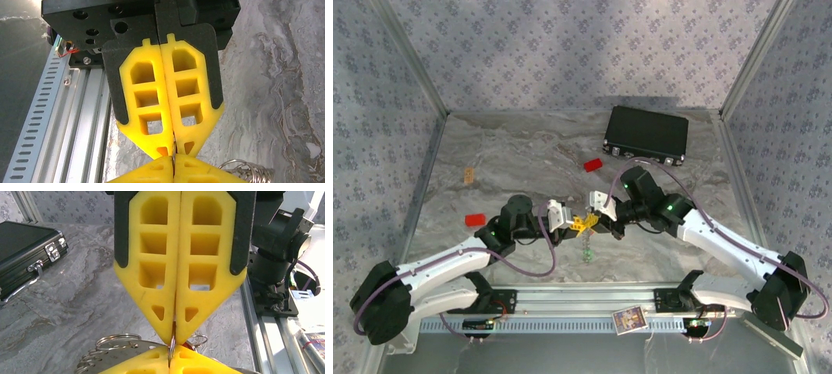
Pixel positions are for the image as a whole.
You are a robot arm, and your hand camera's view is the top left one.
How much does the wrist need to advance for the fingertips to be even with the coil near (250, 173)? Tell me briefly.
Around 12.6 cm to go.
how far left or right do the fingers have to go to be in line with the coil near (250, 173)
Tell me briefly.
About 10.3 cm to the right.
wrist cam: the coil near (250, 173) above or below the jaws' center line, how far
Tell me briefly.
I'd say 14.3 cm down.
